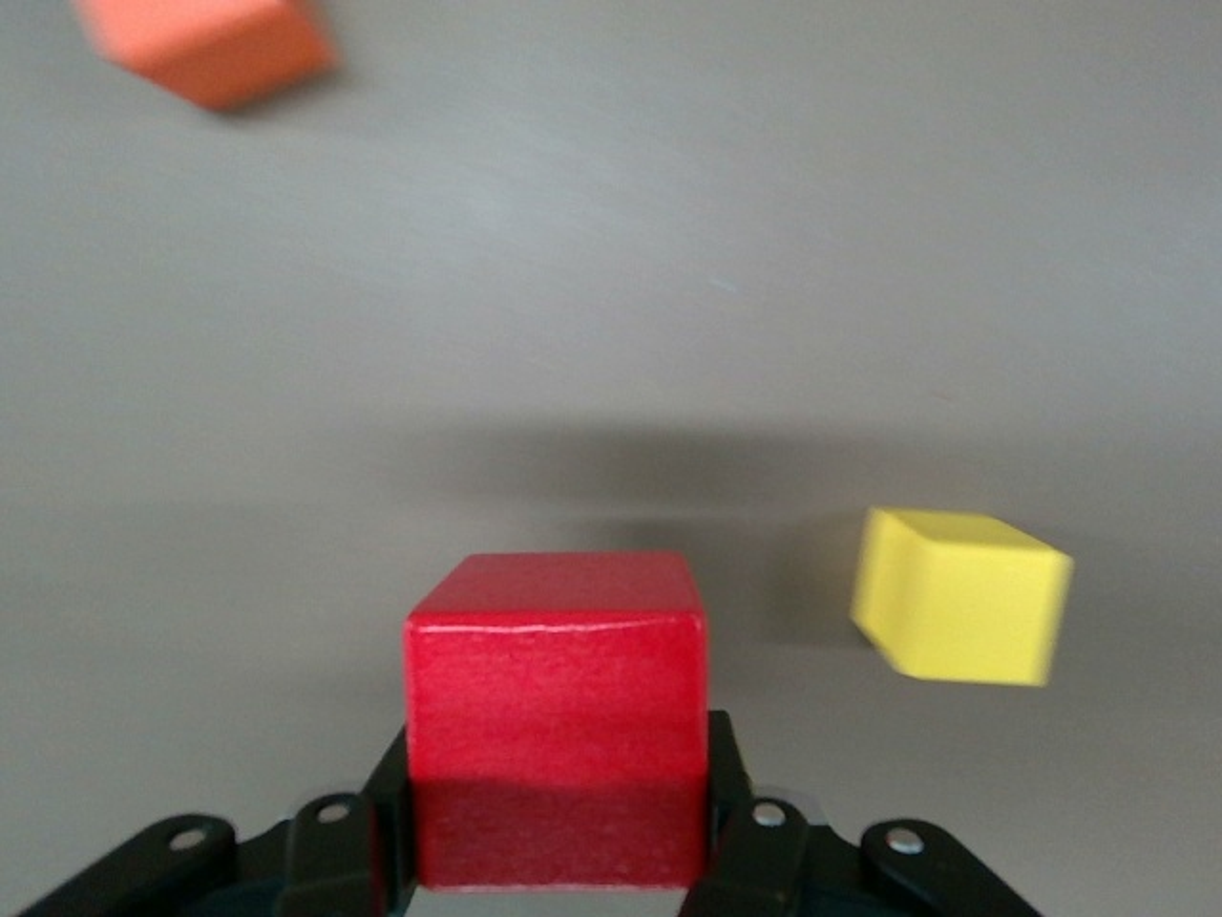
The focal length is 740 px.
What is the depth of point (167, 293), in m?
0.262
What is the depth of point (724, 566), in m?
0.292
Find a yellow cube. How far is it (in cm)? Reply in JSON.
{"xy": [961, 593], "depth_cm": 24.3}
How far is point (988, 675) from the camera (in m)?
0.247
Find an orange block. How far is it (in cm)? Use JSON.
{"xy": [218, 52], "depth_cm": 21.2}
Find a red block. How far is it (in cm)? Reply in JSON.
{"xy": [558, 667], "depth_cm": 12.3}
